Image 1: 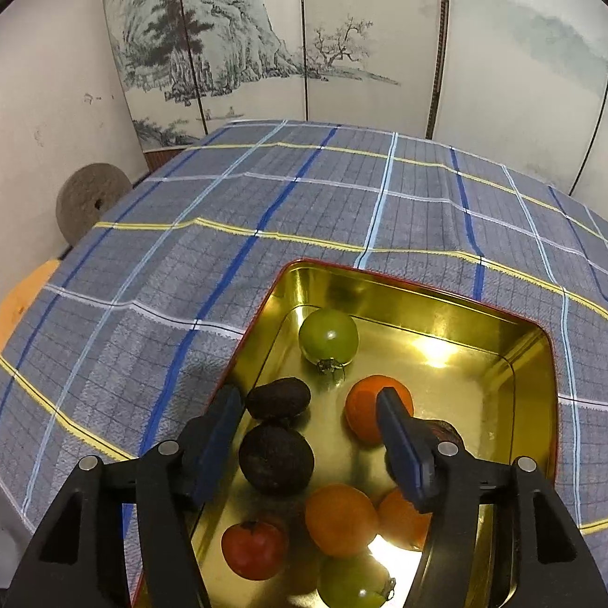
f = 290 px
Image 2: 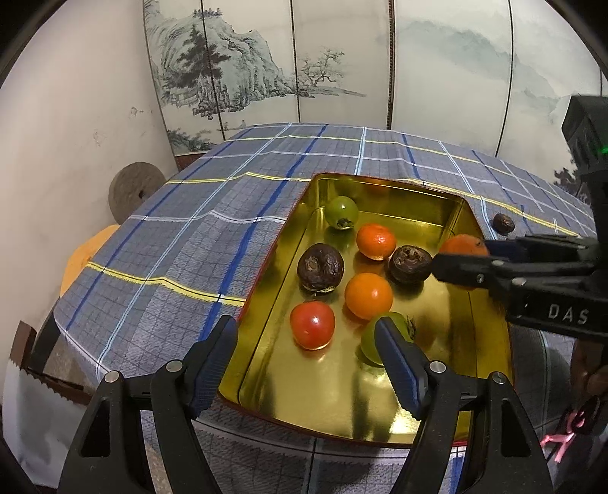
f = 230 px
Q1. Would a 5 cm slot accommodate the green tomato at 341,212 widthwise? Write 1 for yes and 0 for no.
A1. 1

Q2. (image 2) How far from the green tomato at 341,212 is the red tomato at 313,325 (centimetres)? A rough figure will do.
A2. About 12 cm, straight-line.

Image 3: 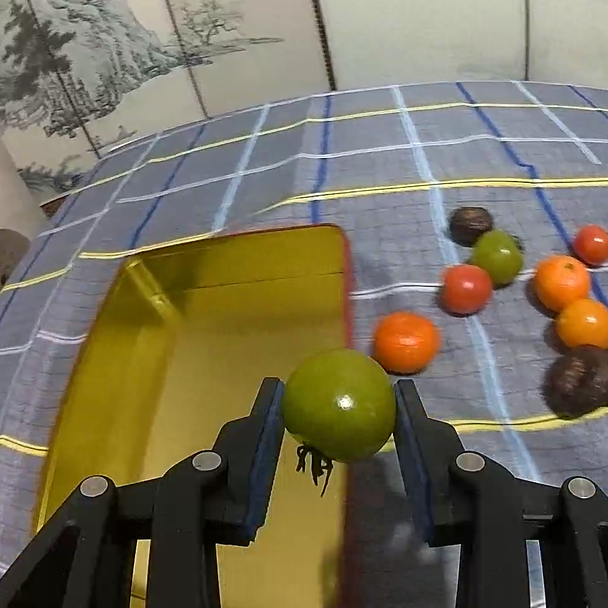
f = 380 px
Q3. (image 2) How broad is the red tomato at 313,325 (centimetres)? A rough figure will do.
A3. About 3 cm across.

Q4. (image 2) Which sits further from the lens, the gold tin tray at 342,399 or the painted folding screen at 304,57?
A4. The farther one is the painted folding screen.

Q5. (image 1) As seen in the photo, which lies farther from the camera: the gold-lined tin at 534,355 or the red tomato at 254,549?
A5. Farther: the gold-lined tin

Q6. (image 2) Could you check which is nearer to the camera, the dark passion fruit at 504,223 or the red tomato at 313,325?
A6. It looks like the red tomato is nearer.

